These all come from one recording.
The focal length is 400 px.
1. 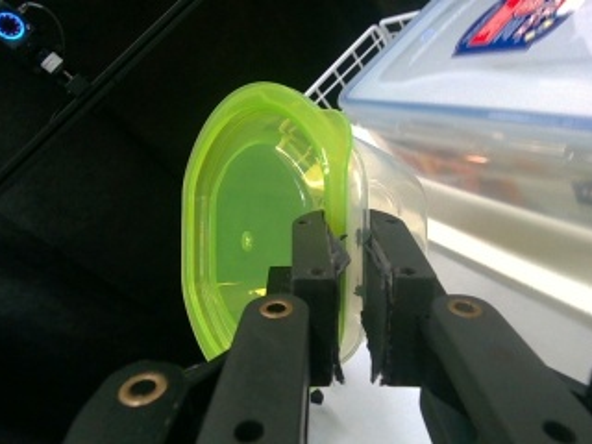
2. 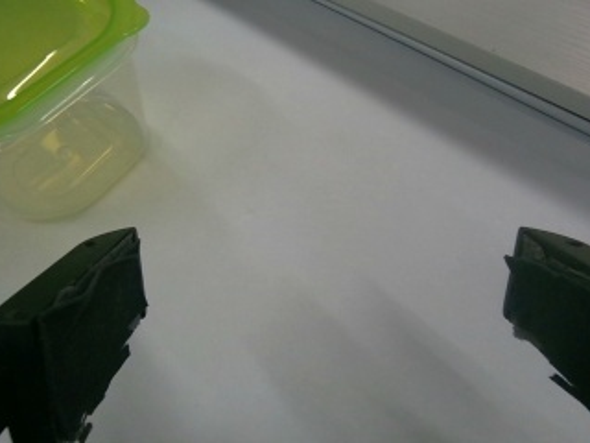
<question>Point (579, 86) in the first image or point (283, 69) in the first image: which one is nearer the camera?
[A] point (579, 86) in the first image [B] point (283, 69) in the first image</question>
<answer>[A]</answer>
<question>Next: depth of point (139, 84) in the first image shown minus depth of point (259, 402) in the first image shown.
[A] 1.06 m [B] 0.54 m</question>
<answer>[A]</answer>
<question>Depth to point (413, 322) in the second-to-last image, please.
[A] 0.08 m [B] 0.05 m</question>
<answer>[A]</answer>
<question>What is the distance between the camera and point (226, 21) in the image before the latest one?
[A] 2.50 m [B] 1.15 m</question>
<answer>[B]</answer>
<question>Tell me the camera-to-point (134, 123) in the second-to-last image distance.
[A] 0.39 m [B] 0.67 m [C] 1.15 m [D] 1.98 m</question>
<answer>[C]</answer>
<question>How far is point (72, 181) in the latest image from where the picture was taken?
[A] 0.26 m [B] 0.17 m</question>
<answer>[B]</answer>
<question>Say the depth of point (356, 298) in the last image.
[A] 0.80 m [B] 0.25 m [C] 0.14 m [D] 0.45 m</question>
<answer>[C]</answer>
